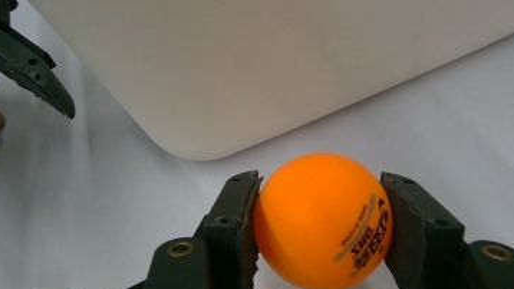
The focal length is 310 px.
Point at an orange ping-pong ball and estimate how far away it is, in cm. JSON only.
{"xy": [319, 219], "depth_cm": 6.4}
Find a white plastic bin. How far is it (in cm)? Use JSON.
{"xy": [272, 65], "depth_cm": 12.6}
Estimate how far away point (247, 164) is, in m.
0.17
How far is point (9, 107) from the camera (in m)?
0.21
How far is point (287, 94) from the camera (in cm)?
14.1
